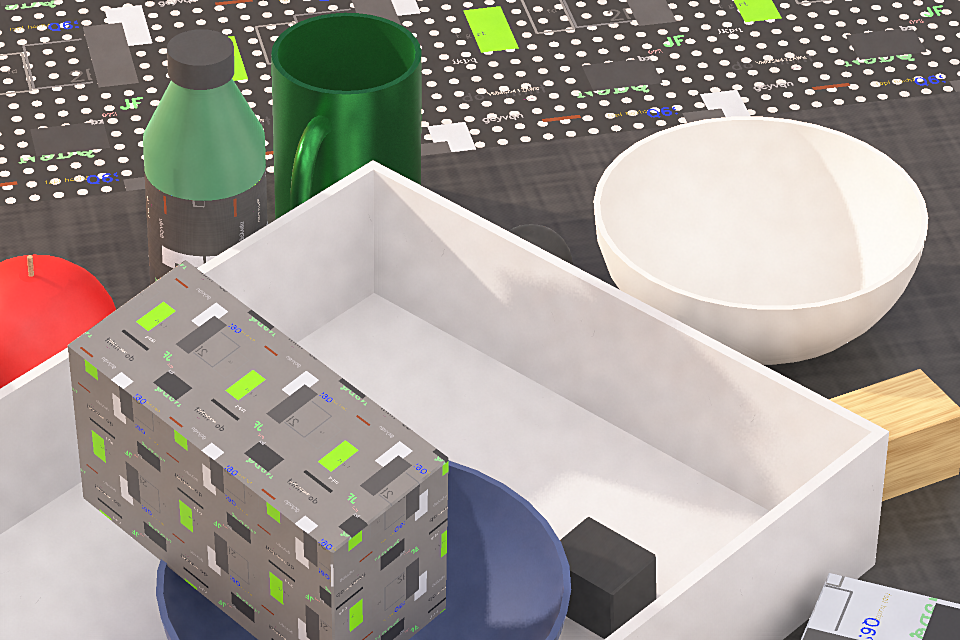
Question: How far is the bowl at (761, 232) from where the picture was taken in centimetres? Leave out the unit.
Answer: 174

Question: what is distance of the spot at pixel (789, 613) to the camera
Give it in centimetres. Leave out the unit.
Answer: 151

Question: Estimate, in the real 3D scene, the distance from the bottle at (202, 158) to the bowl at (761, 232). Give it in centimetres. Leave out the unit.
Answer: 30

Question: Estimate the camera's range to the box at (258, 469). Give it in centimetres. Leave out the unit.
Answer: 138

